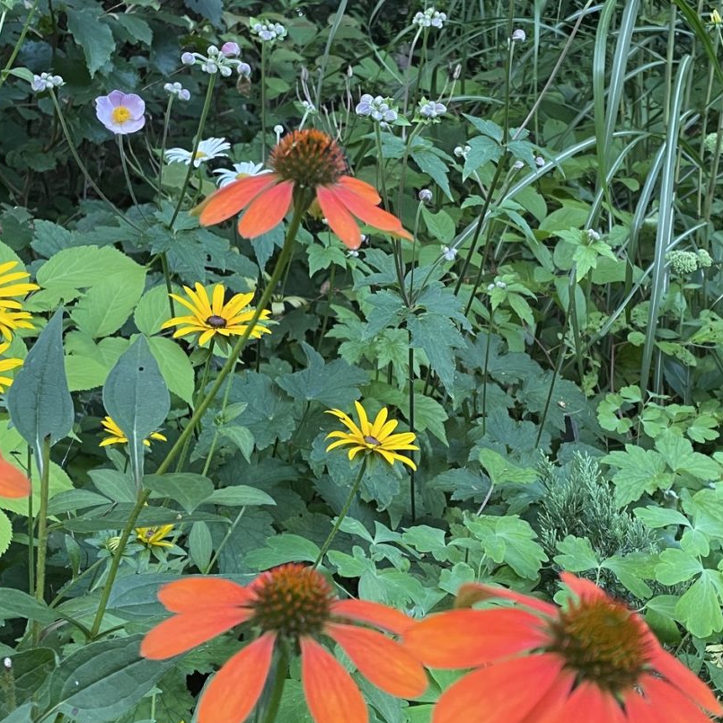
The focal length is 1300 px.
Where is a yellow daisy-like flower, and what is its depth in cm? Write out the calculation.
Pixel: (216, 314)
Opposite edges: (165, 321), (268, 315)
Size in the image = √((268 - 165)² + (321 - 315)²) = 103 px
Physical size ≈ 6.4 cm
Distance = focal length × physical size / size in the image = 1300 × 6.4 / 103 = 80.8 cm
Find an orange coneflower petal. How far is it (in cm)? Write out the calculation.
Pixel: (474, 638)
Opposite edges: (406, 643), (546, 630)
Size in the image = √((546 - 406)² + (643 - 630)²) = 141 px
Physical size ≈ 3.9 cm
Distance = focal length × physical size / size in the image = 1300 × 3.9 / 141 = 36.0 cm
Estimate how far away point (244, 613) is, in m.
0.404
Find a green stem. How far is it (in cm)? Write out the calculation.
Pixel: (202, 407)
Opposite edges: (92, 634), (304, 204)
Size in the image = √((304 - 92)² + (634 - 204)²) = 479 px
Physical size ≈ 19.0 cm
Distance = focal length × physical size / size in the image = 1300 × 19.0 / 479 = 51.6 cm
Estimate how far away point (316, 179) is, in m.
0.497
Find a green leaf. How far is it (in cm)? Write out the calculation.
Pixel: (42, 392)
Opposite edges: (37, 466), (54, 313)
Size in the image = √((54 - 37)² + (466 - 313)²) = 154 px
Physical size ≈ 7.0 cm
Distance = focal length × physical size / size in the image = 1300 × 7.0 / 154 = 59.1 cm
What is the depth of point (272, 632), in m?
0.403
